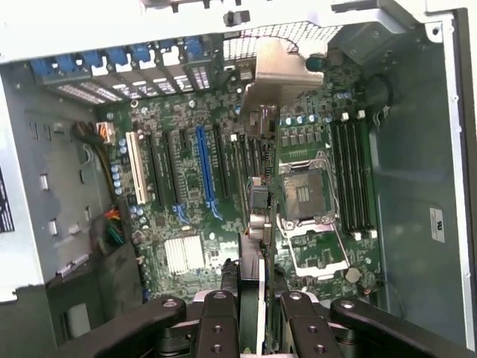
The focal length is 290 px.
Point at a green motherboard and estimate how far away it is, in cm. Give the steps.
Location: (196, 154)
Edge pixels: (131, 213), (371, 175)
Apparent size = √((371 − 131)² + (213 − 175)²) = 243 px
True size ≈ 30.2 cm
Depth = focal length × true size / apparent size = 290 × 30.2 / 243 = 36.0 cm
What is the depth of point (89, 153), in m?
0.317
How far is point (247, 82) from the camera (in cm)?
35.0
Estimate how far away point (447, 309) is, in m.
0.255
